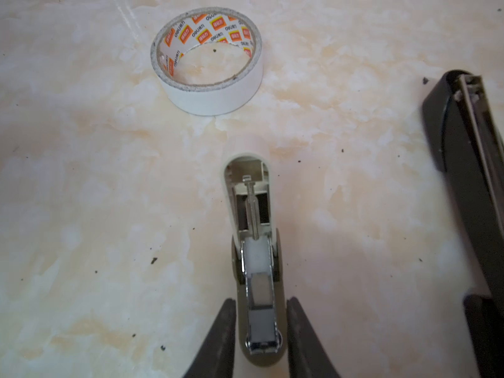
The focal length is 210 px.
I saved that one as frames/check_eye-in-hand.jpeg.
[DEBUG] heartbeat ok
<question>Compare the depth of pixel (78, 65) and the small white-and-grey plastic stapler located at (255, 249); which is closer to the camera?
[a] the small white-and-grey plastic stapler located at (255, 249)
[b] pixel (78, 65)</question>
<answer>a</answer>
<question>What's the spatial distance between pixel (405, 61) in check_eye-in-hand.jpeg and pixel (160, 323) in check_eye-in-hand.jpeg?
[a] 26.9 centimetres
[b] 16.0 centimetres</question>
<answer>a</answer>
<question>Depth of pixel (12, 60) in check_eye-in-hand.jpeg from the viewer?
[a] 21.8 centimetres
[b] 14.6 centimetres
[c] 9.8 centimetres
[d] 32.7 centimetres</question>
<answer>a</answer>
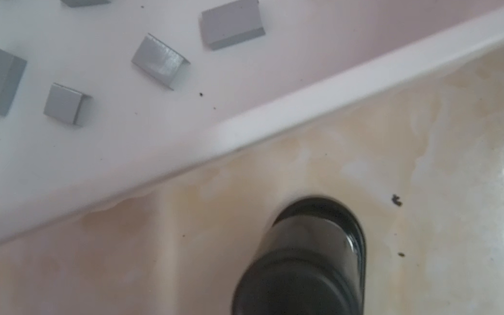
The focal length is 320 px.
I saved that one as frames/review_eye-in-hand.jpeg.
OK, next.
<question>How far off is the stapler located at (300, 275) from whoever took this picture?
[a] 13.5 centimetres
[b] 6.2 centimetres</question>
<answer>b</answer>
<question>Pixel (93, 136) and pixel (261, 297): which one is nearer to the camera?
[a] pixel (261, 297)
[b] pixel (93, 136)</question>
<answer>a</answer>
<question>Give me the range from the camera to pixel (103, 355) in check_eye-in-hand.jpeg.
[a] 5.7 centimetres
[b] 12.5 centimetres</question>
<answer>b</answer>
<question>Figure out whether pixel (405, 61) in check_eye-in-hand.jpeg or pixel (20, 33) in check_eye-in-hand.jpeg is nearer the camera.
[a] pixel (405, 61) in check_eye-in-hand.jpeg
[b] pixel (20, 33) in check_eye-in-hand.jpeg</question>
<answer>a</answer>
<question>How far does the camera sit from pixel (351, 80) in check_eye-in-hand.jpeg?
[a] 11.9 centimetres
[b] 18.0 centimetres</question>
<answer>b</answer>
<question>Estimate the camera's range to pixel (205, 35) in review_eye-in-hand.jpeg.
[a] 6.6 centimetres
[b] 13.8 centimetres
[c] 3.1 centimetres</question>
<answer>b</answer>
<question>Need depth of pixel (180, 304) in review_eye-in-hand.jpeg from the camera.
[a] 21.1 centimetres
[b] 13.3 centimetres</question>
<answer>b</answer>
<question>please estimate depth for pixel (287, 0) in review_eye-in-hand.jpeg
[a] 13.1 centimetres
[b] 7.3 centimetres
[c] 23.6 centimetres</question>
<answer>a</answer>
